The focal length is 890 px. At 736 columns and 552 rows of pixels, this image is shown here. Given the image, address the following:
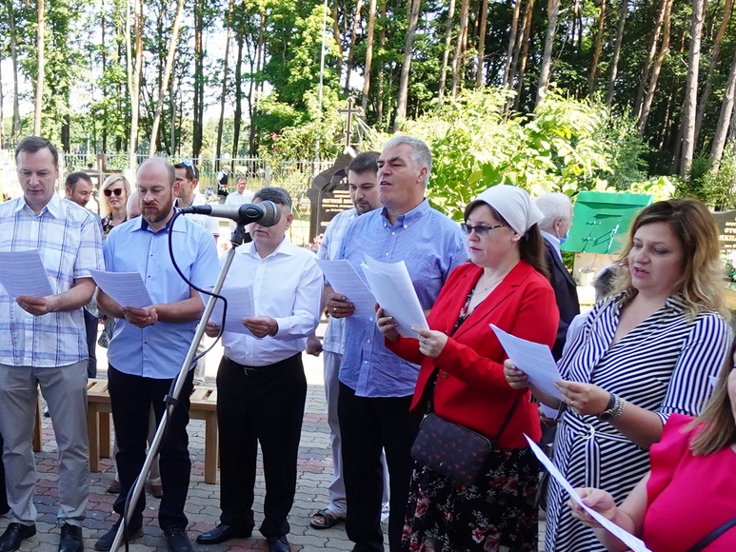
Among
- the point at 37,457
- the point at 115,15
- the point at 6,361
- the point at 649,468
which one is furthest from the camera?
the point at 115,15

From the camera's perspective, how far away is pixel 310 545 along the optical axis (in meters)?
5.11

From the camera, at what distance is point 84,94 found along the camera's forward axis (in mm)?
40006

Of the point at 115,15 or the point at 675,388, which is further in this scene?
the point at 115,15

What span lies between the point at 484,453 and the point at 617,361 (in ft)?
2.00

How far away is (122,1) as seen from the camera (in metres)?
35.2

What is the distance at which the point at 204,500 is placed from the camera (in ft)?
18.8

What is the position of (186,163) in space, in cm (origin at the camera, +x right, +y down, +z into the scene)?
(-197, -120, 962)

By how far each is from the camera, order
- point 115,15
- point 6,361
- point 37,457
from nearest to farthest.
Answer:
point 6,361 → point 37,457 → point 115,15

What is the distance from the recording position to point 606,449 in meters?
3.31

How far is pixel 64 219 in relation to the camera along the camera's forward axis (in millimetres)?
4770

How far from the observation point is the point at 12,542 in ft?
15.0

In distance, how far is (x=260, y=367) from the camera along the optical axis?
184 inches

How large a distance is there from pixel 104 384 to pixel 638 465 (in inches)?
160

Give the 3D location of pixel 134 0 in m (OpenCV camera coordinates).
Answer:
(-9.38, -10.81, 36.02)

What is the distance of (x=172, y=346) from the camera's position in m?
4.74

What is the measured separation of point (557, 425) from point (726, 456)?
1.67 metres

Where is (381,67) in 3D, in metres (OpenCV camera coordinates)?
(0.18, -8.49, 39.87)

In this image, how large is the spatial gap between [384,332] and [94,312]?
3.43 m

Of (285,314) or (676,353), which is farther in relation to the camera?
(285,314)

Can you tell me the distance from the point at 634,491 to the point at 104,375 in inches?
268

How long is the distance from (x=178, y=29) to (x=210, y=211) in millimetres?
37072

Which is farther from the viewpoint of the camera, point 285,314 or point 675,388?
point 285,314
